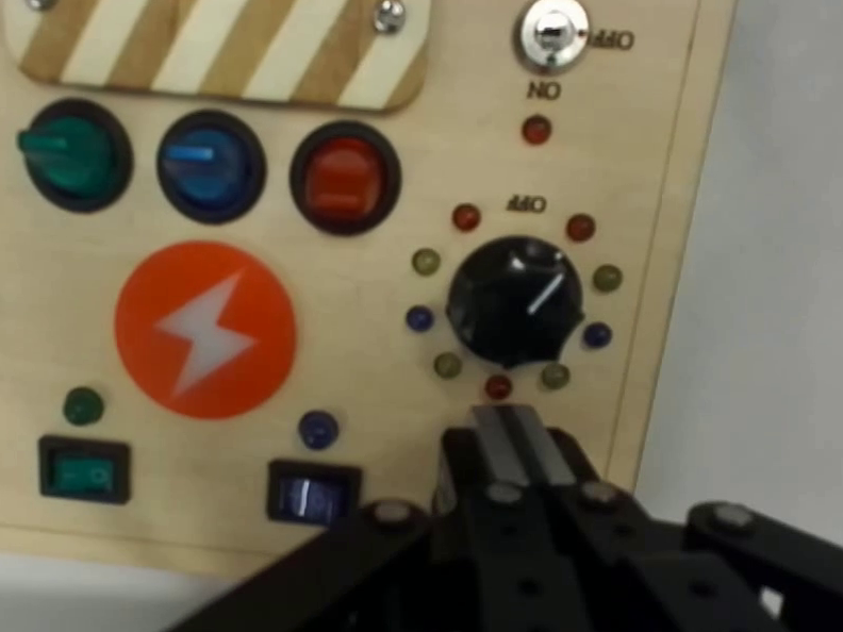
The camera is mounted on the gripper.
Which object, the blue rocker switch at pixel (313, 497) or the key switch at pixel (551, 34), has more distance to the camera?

The blue rocker switch

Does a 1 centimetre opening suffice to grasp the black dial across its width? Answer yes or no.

No

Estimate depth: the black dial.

15.3 centimetres

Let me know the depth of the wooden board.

16.4 centimetres

